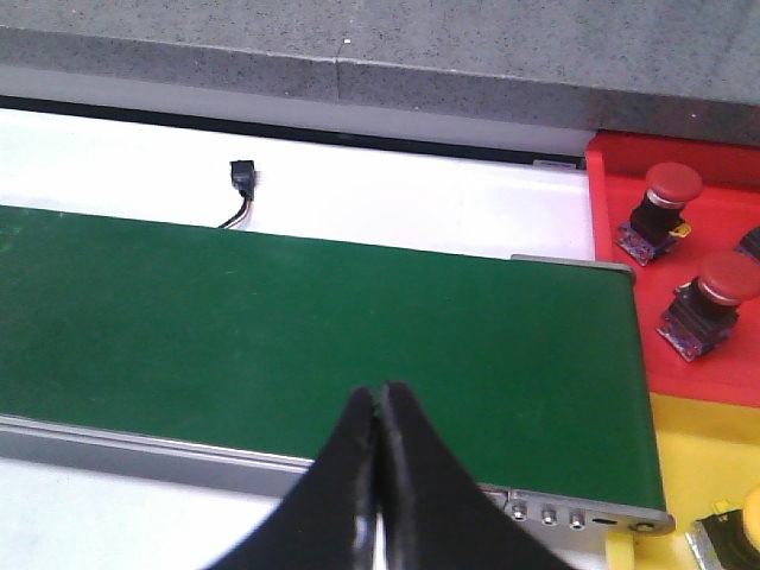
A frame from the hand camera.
If someone viewed this photo upside down, would the yellow button near (751, 513) look lower than the red button near (677, 183) to them? Format: JSON
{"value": "no"}

If the rule is 'grab the yellow button near (751, 513) unless it is closer to the camera than the red button near (677, 183)', should the yellow button near (751, 513) be grabbed? Format: JSON
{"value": "no"}

